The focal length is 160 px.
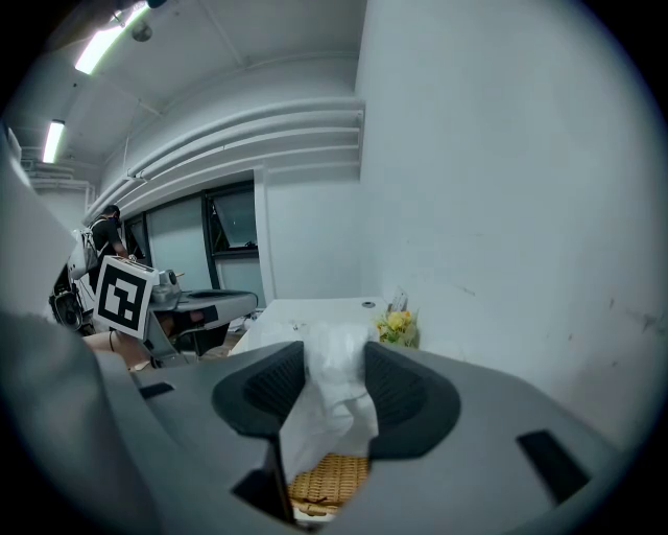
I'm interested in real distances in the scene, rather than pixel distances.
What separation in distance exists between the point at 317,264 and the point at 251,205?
1066mm

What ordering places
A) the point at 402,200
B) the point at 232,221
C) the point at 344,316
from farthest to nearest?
the point at 232,221
the point at 344,316
the point at 402,200

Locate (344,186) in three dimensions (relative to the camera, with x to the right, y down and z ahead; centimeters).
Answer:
(9.7, -69.0, 133.4)

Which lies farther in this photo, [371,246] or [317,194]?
[317,194]

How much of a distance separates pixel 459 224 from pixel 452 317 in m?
0.188

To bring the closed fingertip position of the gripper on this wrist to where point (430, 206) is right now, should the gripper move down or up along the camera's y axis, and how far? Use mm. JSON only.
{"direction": "up", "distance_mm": 193}

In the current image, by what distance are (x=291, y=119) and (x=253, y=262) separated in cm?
145.2

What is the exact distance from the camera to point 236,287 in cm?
175.8

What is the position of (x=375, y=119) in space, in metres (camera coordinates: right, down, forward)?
(0.223, -0.778, 0.664)

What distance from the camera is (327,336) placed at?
10.4cm

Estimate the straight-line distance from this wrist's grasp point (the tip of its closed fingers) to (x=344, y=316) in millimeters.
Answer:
564

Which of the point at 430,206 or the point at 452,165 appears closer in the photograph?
the point at 452,165

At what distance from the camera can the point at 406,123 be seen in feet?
1.229

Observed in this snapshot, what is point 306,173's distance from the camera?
1.296 m

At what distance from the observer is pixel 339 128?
107.2 cm

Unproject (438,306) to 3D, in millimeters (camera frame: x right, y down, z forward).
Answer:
(246, 103, 323)

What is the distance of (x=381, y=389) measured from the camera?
7.6 centimetres

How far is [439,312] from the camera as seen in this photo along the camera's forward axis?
1.043ft

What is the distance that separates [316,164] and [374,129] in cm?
70.7

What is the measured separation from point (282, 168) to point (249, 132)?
1.390 feet

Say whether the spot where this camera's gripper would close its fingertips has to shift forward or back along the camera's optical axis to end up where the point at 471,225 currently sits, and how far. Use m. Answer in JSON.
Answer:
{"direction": "forward", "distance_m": 0.112}

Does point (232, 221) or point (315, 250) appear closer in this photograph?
point (315, 250)

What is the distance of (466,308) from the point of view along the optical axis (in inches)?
9.23

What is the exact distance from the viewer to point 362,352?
98 millimetres

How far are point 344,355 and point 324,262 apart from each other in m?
1.344

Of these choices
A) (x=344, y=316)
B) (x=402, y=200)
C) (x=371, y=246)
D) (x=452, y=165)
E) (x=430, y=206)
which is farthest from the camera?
(x=371, y=246)

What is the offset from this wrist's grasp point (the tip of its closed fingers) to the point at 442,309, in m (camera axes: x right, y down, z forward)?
(0.253, 0.054, 0.204)
